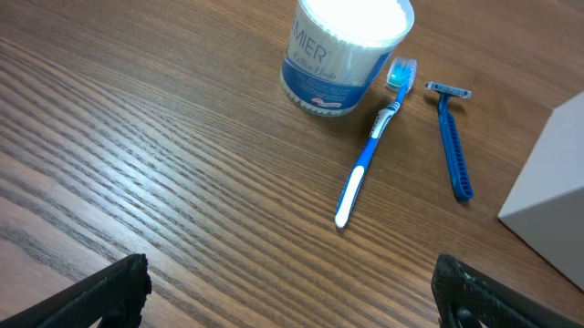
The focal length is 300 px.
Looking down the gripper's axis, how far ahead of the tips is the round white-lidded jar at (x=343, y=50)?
13.2cm
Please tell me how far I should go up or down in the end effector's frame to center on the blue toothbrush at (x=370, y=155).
2.1cm down
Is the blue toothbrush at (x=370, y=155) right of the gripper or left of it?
right
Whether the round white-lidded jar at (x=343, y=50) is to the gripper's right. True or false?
true
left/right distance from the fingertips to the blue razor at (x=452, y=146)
13.7cm to the right
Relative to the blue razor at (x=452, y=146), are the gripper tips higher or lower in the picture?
lower
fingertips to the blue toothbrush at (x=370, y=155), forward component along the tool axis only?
13.7cm
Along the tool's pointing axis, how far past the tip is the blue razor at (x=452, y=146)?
16.3cm
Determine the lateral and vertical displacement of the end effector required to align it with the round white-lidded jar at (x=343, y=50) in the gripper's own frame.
3.3cm to the right and 5.5cm up
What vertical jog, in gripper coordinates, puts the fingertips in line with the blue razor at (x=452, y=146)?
2.5cm down
